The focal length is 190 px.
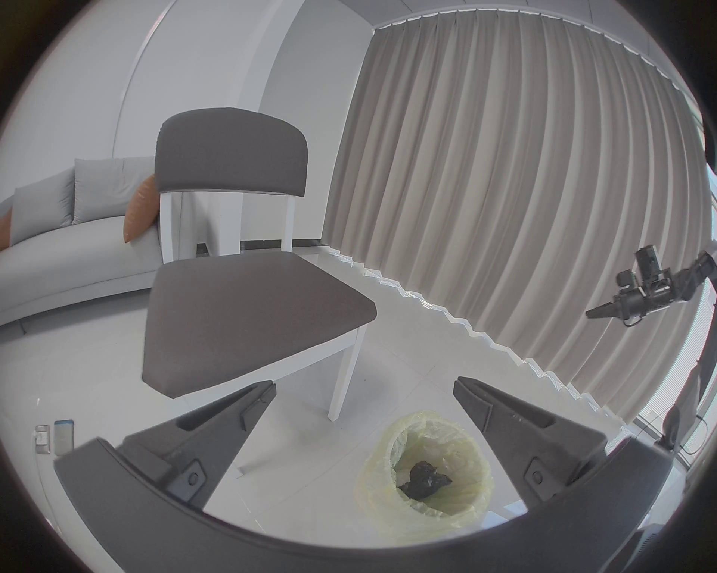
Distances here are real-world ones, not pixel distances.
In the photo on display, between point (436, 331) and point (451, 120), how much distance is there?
1552 mm

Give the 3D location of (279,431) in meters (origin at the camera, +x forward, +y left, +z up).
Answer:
(0.495, 0.247, -0.449)

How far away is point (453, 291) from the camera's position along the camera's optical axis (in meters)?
1.425

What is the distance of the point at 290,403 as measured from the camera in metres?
0.594

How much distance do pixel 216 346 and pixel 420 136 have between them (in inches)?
71.46

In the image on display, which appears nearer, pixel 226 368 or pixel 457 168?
pixel 226 368

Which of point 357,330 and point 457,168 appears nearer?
point 357,330

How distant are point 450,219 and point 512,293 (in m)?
0.684

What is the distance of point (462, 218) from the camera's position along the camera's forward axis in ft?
3.980

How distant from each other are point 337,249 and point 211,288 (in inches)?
75.16

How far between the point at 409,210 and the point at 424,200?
15.2cm

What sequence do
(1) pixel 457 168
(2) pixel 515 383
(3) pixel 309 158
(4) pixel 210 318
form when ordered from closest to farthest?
(4) pixel 210 318
(2) pixel 515 383
(1) pixel 457 168
(3) pixel 309 158

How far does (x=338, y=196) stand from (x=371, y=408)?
80.10 inches

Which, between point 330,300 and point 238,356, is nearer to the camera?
point 238,356

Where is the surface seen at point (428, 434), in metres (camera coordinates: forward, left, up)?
(0.400, -0.176, -0.371)

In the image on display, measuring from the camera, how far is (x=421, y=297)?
162.0 cm

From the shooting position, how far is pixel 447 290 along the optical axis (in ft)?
4.797

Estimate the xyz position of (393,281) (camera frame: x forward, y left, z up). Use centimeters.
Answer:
(177.4, -32.0, 5.5)

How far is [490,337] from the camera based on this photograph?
1.232m

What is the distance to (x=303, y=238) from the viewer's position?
2103mm

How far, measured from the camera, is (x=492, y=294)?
1.157 metres

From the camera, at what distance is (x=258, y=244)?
175.3cm

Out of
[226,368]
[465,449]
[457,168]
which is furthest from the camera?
[457,168]
